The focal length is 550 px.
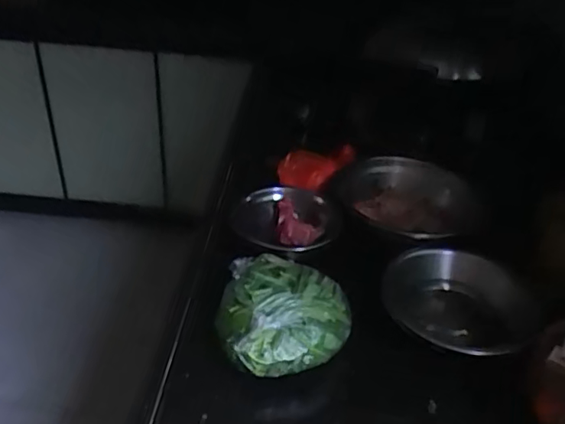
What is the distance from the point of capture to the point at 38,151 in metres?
1.947

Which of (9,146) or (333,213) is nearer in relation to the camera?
(333,213)

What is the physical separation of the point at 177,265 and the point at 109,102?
0.595 m

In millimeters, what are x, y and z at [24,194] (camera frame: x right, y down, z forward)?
(-953, -63, 2035)

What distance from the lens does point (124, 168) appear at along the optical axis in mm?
1938

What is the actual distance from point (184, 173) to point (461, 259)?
1268 millimetres

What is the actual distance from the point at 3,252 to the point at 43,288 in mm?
208

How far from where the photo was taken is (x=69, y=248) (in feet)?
6.738

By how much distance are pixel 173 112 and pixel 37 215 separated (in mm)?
758

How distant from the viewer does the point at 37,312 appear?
6.812ft

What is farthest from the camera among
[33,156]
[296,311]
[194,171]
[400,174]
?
[33,156]

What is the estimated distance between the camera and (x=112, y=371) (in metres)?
2.022

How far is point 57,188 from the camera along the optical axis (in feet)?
6.618

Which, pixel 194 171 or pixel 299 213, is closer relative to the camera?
pixel 299 213

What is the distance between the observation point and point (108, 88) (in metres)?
1.789

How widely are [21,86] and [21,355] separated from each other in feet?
3.230

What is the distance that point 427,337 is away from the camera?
602 millimetres

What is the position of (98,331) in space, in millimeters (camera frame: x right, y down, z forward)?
(-687, 447, 2049)

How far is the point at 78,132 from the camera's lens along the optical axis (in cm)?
189.6

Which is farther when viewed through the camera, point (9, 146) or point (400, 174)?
point (9, 146)

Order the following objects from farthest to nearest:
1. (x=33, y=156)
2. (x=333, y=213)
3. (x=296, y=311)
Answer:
(x=33, y=156) > (x=333, y=213) > (x=296, y=311)

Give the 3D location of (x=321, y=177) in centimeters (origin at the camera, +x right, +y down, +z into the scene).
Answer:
(6.1, -5.5, 86.8)

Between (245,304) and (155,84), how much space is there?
4.335ft
